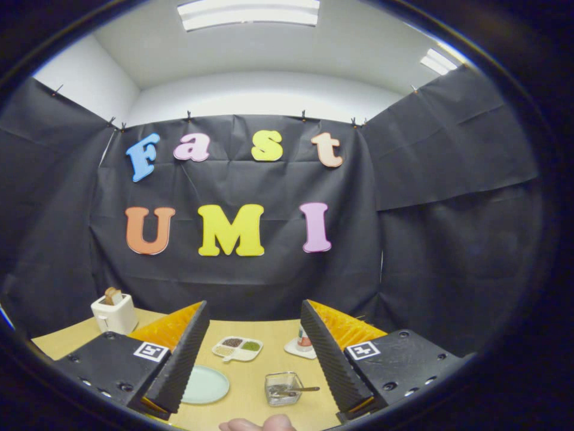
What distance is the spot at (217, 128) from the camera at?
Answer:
~48 inches
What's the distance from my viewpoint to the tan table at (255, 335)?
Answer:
~25 inches
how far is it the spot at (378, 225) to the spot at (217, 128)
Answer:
~55 inches
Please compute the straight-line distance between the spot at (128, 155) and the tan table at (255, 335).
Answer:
~56 inches
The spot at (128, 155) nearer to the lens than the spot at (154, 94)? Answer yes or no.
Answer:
yes
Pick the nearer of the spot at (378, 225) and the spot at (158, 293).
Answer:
the spot at (158, 293)
